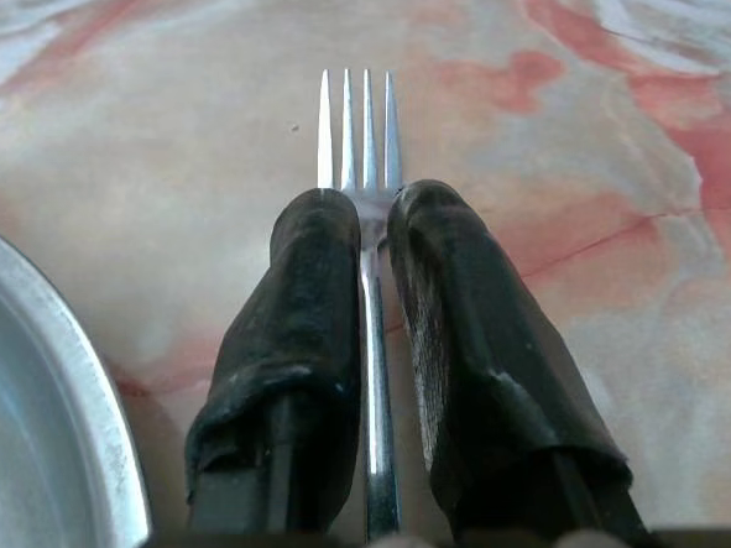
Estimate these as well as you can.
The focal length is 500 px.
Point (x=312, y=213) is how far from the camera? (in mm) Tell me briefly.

I'd estimate 92 millimetres.

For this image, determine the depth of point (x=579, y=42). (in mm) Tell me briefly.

It's roughly 196 millimetres from the lens.

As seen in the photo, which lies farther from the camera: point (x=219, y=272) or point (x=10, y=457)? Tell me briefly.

My answer is point (x=219, y=272).

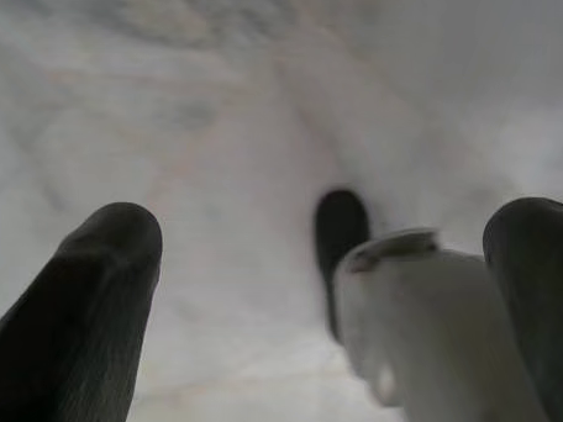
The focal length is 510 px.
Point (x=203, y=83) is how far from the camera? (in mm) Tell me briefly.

I'd estimate 583 millimetres.

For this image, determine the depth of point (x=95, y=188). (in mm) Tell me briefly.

It's roughly 598 millimetres from the lens.

